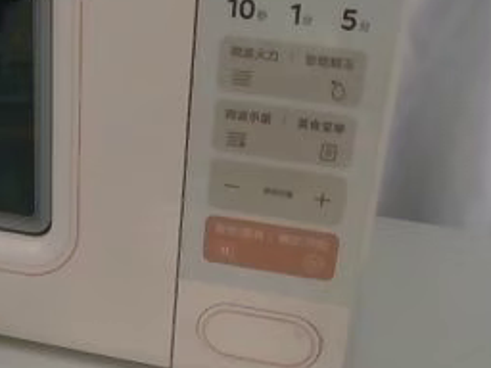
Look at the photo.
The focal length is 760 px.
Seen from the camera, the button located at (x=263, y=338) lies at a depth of 35.6 centimetres.
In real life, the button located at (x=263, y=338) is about 5.8 centimetres long.
